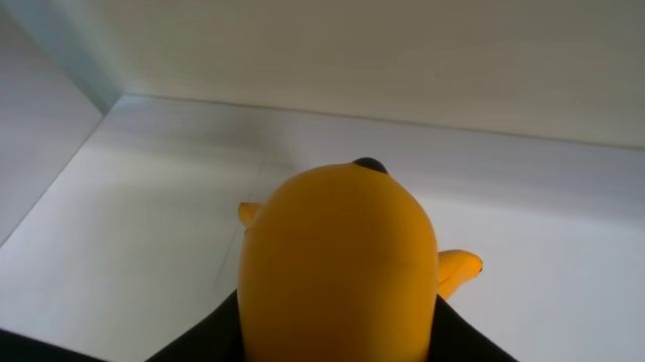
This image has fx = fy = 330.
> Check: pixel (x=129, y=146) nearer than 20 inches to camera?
Yes.
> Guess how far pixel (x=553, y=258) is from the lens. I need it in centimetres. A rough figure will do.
19 centimetres.
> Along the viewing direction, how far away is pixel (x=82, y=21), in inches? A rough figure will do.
9 inches.
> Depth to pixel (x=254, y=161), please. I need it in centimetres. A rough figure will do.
25 centimetres.
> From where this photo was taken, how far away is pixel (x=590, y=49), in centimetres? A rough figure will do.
18 centimetres.
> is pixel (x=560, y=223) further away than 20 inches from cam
No.
